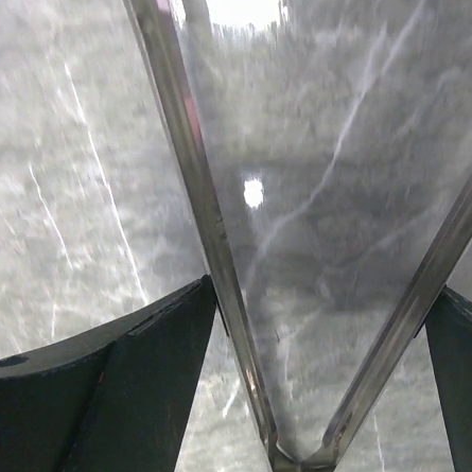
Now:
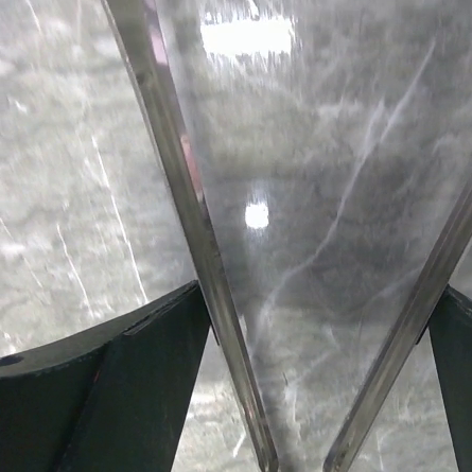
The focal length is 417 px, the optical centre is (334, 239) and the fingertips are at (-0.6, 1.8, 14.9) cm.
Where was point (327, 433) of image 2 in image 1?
[320, 393]
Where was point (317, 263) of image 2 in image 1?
[312, 210]
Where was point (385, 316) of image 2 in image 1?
[383, 269]
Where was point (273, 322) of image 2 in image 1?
[264, 275]
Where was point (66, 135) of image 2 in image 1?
[35, 61]
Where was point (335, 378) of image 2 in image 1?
[329, 335]
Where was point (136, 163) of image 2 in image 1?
[114, 96]
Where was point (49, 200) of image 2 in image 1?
[19, 137]
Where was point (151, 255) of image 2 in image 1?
[133, 200]
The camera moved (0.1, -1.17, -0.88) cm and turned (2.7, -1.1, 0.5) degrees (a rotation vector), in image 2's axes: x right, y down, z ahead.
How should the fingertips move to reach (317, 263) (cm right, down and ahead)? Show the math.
Same point in image 1: (312, 210)
Lens distortion: small
Without the rotation = (312, 210) rotated by (-2.7, 1.1, -0.5) degrees = (320, 230)
Shift in y = 230 - 263 = -33 px
Pixels from centre = 230 - 239 = -9 px
Depth = (focal length × move down - pixels from centre × move ahead) / shift = (417 × (-1.17) - (-9) × (-0.88)) / (-33) = (-487.89 - 7.92) / (-33) = -495.81 / (-33) = 15.0 cm
Right of the camera = (x - centre x) × depth / focal length = (317 - 334) × 15.0 / 417 = -0.6 cm
Down from the camera = (y - centre y) × depth / focal length = (263 - 239) × 15.0 / 417 = 0.9 cm
Offset = (right, down, depth) - fingertips = (-0.6, 0.9, 15.0) - (-0.6, 1.8, 14.9) = (0.0, -0.9, 0.1) cm
Between the fingers? maybe
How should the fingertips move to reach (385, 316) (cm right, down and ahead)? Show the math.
Same point in image 1: (383, 269)
Lens distortion: small
Without the rotation = (383, 269) rotated by (-2.7, 1.1, -0.5) degrees = (392, 288)
Shift in y = 288 - 316 = -28 px
Pixels from centre = 288 - 239 = 49 px
Depth = (focal length × move down - pixels from centre × move ahead) / shift = (417 × (-1.17) - 49 × (-0.88)) / (-28) = (-487.89 - (-43.12)) / (-28) = -444.77 / (-28) = 15.9 cm
Right of the camera = (x - centre x) × depth / focal length = (385 - 334) × 15.9 / 417 = 1.9 cm
Down from the camera = (y - centre y) × depth / focal length = (316 - 239) × 15.9 / 417 = 2.9 cm
Offset = (right, down, depth) - fingertips = (1.9, 2.9, 15.9) - (-0.6, 1.8, 14.9) = (2.5, 1.1, 1.0) cm
Between the fingers? maybe
